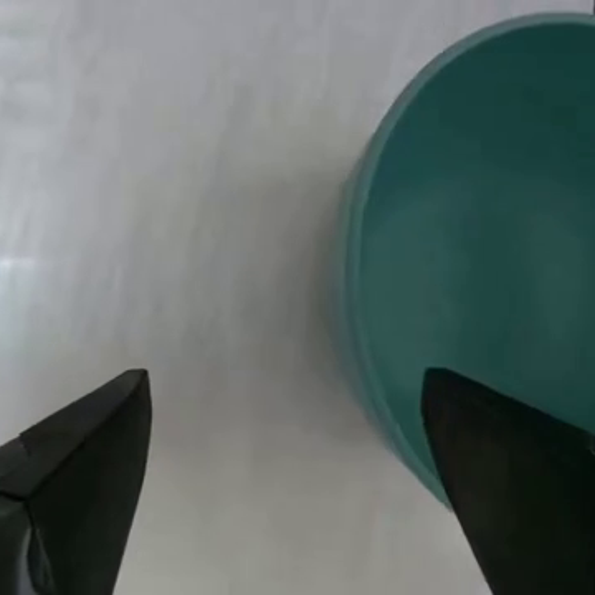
Q1. Which way should the end effector shift to line up with the green bowl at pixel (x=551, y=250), left or right?
A1. Right.

Q2. in gripper frame, up/down to the green bowl? Give it in inches.
A2. Up 0.2 in.

Q3. Ignoring left-right and up-down, how far ahead of the fingers along the tool axis is the green bowl? Give it in inches.
A3. 4.0 in.

